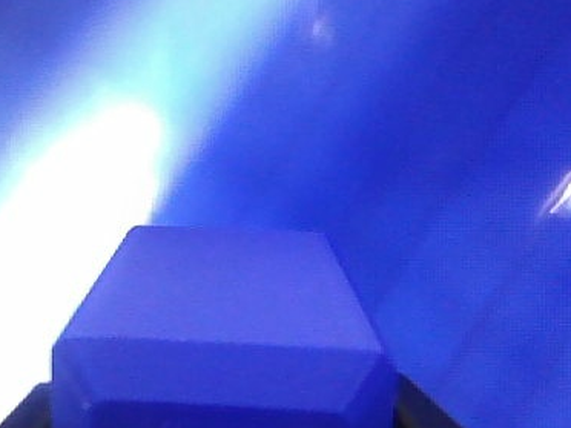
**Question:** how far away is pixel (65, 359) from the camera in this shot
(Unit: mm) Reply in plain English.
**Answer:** Roughly 96 mm.

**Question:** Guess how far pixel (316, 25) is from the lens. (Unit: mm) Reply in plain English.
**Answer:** It's 314 mm away.

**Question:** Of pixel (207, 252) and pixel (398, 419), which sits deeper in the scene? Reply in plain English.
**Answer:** It would be pixel (207, 252).

